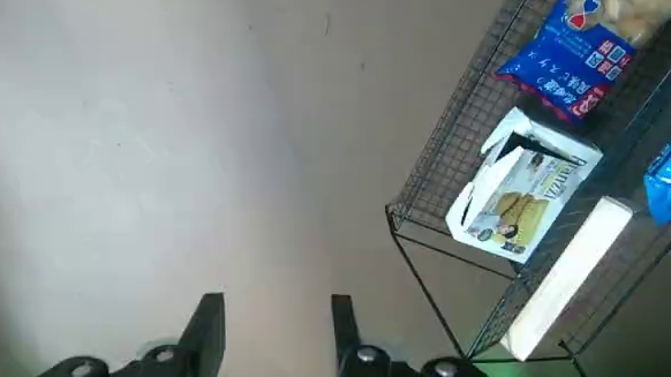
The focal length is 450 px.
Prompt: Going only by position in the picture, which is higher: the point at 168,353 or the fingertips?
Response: In the picture, the fingertips appear higher than the point at 168,353.

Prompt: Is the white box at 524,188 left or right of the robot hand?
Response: From what I can see, right.

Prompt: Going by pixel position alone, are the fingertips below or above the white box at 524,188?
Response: The fingertips appear below the white box at 524,188 in the camera image.

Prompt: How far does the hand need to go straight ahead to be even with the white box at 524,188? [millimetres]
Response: 320 millimetres.

